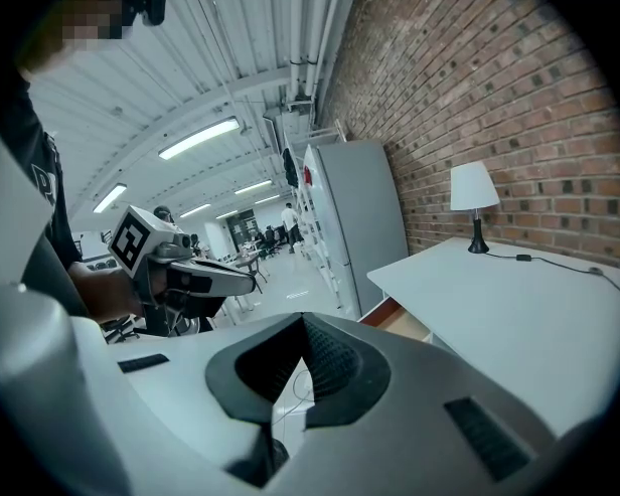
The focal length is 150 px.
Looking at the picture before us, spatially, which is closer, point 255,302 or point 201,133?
point 201,133

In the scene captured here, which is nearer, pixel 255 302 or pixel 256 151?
pixel 255 302

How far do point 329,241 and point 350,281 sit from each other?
0.38 metres

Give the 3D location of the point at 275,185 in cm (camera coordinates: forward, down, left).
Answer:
(381.0, -167.5, 92.9)

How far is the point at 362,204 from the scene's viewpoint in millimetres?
982

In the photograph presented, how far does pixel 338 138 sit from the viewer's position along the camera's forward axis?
1.45 metres

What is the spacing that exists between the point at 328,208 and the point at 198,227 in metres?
4.35

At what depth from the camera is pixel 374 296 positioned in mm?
1110

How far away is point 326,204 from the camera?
1.01 m

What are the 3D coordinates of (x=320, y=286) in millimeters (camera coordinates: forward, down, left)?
(2324, 595, -165)

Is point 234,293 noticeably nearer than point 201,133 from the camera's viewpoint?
Yes

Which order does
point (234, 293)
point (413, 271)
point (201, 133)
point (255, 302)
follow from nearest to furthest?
1. point (234, 293)
2. point (413, 271)
3. point (201, 133)
4. point (255, 302)

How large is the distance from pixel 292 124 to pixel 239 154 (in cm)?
164.4

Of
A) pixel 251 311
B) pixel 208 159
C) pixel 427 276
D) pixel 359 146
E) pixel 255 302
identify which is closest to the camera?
pixel 427 276

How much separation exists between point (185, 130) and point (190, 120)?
0.24 m

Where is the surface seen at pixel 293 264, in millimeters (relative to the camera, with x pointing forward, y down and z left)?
(3833, 412, 423)

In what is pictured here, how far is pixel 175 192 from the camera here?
2.97 m

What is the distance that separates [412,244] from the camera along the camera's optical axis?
1104 millimetres

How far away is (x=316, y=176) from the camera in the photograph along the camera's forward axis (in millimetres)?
985

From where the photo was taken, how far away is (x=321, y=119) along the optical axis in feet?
6.16

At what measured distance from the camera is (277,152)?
9.369 ft

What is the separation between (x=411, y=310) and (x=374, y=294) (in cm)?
77.7

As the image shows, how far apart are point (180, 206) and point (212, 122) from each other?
3131 millimetres
